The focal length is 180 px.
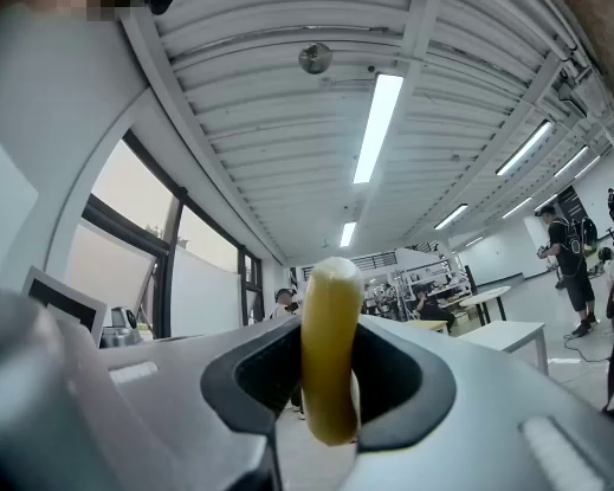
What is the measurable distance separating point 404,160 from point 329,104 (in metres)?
1.225

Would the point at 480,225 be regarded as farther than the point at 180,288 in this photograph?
Yes

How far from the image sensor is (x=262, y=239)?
10.021 feet

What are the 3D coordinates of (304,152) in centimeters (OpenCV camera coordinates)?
(-4.2, -93.3, 165.6)

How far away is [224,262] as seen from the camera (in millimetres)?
2539

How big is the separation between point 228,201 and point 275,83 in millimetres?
1368

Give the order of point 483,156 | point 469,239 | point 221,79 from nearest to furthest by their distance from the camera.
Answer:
point 221,79
point 483,156
point 469,239

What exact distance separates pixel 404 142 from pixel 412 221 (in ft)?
8.749

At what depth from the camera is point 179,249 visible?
1.689 m

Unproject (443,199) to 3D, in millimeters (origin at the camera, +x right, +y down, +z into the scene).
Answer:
(2580, -857, 2739)

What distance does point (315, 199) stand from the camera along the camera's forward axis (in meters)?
2.480

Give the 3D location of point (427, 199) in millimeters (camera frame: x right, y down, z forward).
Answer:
(2246, -848, 2803)

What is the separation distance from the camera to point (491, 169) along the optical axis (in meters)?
1.998

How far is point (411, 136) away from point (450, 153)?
79.8cm

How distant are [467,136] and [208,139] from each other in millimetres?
2872

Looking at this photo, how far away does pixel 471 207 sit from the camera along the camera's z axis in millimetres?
3335

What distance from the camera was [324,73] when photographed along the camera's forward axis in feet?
3.107

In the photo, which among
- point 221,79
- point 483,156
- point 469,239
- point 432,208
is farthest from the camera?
point 469,239

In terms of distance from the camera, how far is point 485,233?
138.86 inches

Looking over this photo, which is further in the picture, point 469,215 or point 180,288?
point 469,215

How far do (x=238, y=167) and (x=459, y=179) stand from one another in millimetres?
3326

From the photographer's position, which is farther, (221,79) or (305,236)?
(305,236)

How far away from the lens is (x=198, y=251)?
199.2cm
